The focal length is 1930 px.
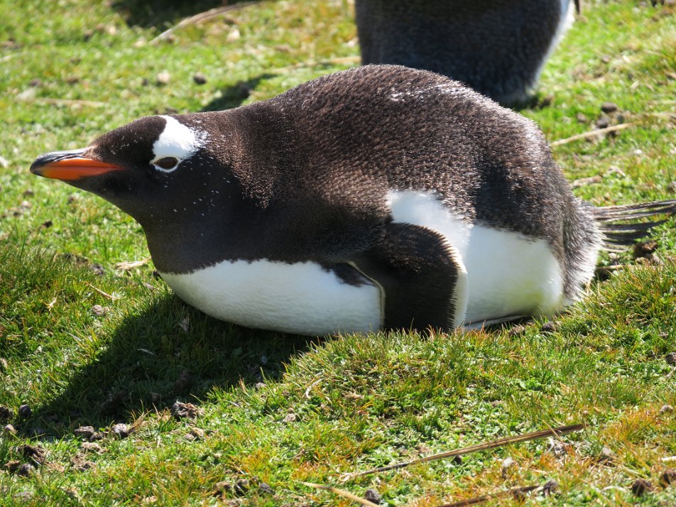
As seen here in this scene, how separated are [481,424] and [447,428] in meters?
0.16

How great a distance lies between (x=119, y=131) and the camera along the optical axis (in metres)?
9.97

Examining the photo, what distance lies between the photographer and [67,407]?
10171mm

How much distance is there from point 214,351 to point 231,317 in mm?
267

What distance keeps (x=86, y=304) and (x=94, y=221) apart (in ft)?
8.07

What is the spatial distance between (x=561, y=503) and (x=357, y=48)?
12.3 meters

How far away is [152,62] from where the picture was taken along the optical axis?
62.8 feet

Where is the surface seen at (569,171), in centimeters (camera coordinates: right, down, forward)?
(172, -61, 1430)

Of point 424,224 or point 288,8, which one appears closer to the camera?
point 424,224

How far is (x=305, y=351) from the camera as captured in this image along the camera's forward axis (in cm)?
1044

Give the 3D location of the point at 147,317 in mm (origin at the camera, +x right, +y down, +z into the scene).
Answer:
(-1094, 369, 11074)

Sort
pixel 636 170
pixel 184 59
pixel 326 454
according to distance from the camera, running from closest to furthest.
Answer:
pixel 326 454, pixel 636 170, pixel 184 59

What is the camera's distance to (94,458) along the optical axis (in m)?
9.25

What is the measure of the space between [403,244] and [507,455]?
1.64 m

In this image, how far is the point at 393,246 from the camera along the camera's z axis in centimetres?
974

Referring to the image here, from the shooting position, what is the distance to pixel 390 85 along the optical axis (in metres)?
10.7

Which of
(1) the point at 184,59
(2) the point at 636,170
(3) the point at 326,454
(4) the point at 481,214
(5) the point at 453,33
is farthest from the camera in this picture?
(1) the point at 184,59

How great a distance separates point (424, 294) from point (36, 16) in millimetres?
12169

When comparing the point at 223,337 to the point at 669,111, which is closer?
the point at 223,337

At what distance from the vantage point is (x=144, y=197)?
32.8 ft

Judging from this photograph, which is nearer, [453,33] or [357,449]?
[357,449]

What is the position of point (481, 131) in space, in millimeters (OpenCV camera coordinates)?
(783, -666, 10539)

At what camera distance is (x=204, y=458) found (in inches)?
349
